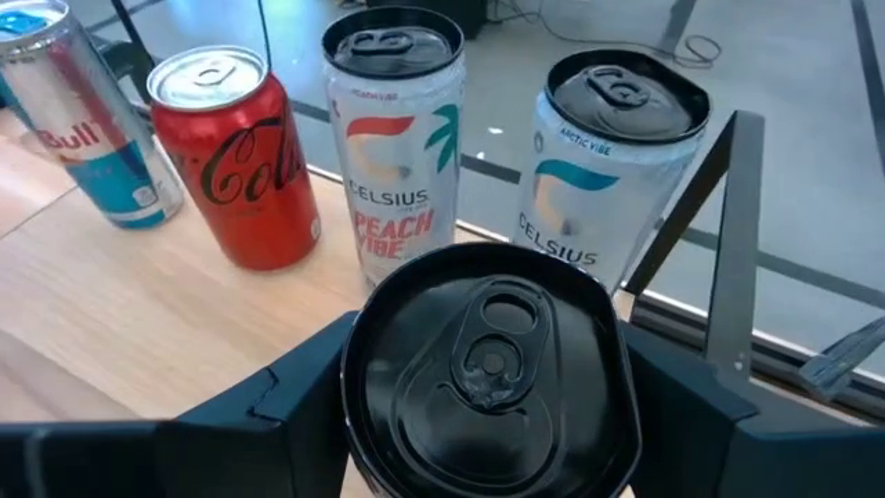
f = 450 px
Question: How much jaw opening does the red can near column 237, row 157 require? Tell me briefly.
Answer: Somewhere near 2.4 inches.

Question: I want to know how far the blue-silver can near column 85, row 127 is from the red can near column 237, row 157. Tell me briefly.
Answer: approx 4.4 inches

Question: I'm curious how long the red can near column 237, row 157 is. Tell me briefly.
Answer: It's 5.0 inches long.

